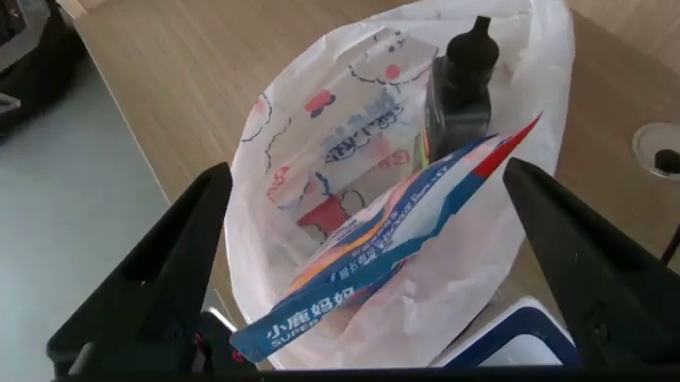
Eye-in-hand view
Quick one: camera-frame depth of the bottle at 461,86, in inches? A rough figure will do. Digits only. 9
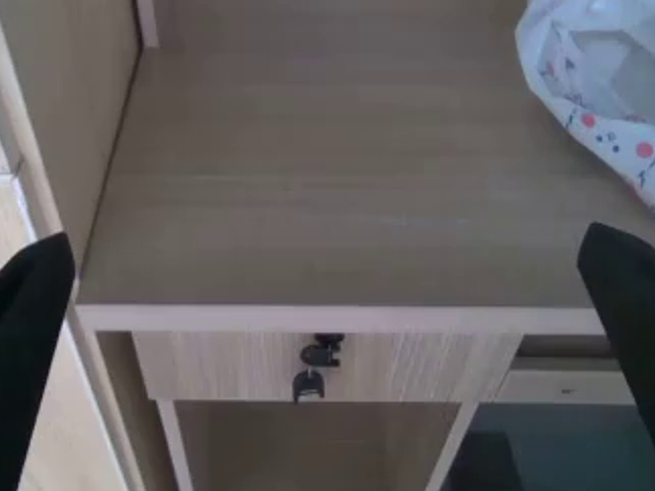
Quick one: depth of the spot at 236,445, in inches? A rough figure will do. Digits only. 39
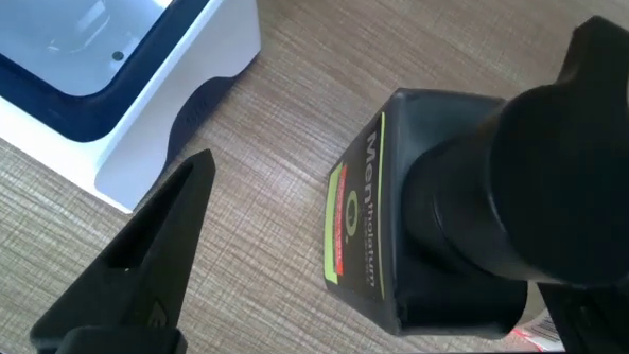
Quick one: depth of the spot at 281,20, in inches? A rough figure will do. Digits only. 8
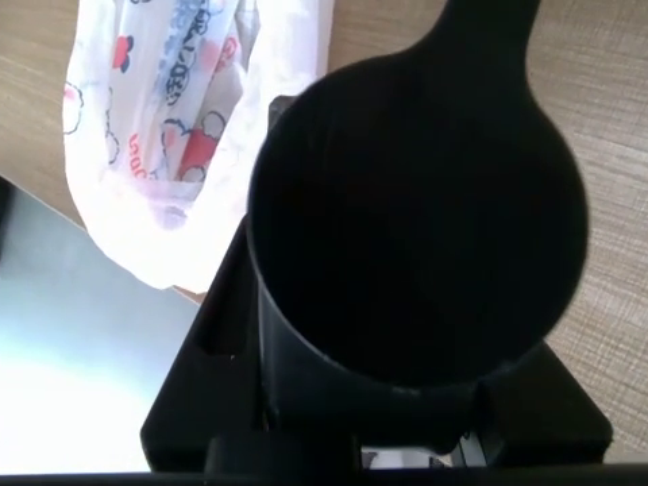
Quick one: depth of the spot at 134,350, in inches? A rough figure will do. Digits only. 52
